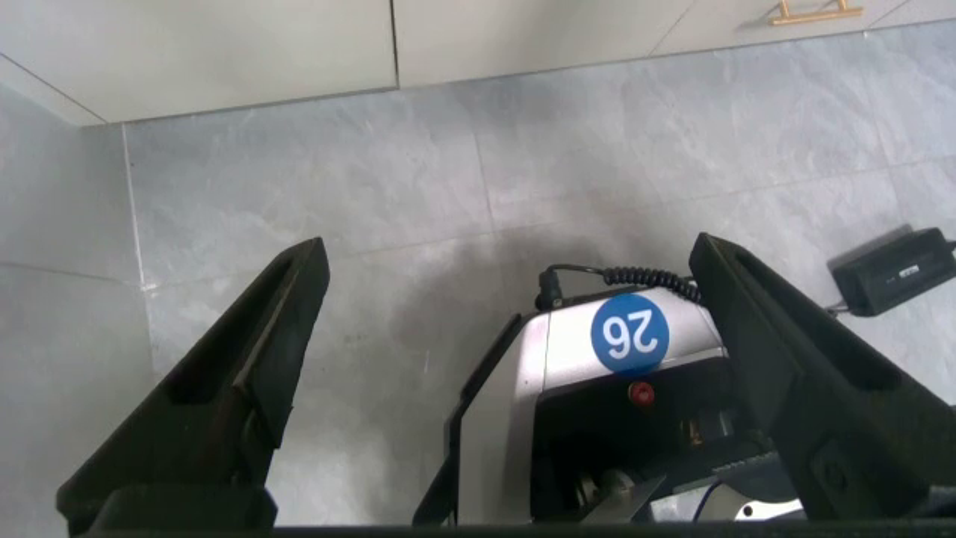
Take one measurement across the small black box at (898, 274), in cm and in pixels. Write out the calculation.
Real span ~ 10.3 cm
Edge pixels: (884, 245), (910, 297)
Span in pixels = sqrt((910 - 884)**2 + (297 - 245)**2) = 58 px
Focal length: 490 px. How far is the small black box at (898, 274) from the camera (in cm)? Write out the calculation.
Distance from the camera = focal length * real span / span in pixels = 490 * 10.3 / 58 = 87.0 cm
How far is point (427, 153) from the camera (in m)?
0.832
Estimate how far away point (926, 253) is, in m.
0.876
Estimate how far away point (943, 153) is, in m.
0.966
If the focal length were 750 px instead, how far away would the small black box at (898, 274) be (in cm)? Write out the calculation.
Distance from the camera = focal length * real span / span in pixels = 750 * 10.3 / 58 = 133.2 cm
